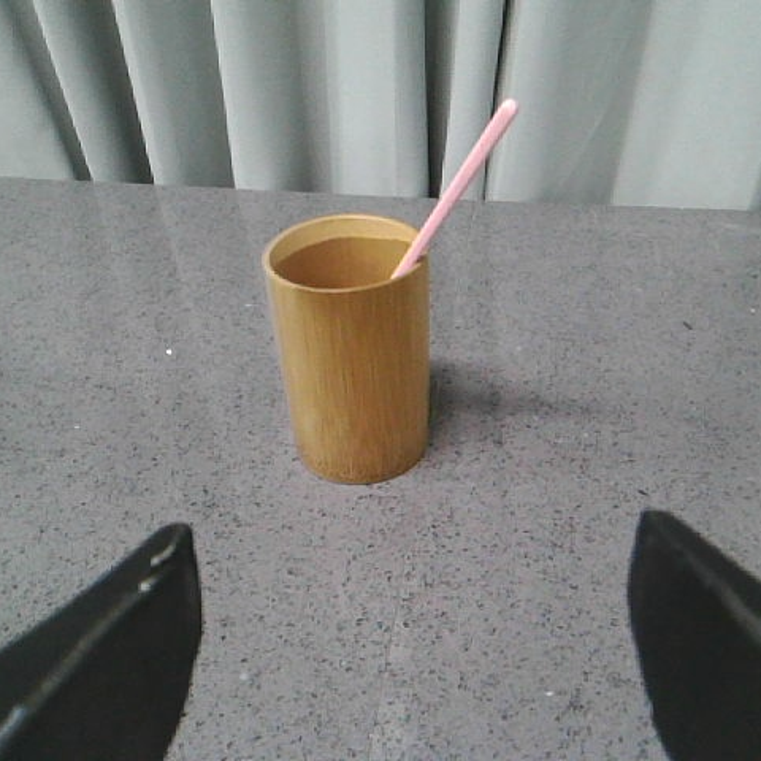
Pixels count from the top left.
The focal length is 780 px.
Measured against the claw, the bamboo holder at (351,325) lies left.
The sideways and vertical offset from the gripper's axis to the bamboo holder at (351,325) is 3.3 centimetres to the left and 4.2 centimetres down.
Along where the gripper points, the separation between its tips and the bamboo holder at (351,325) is 25.0 centimetres.
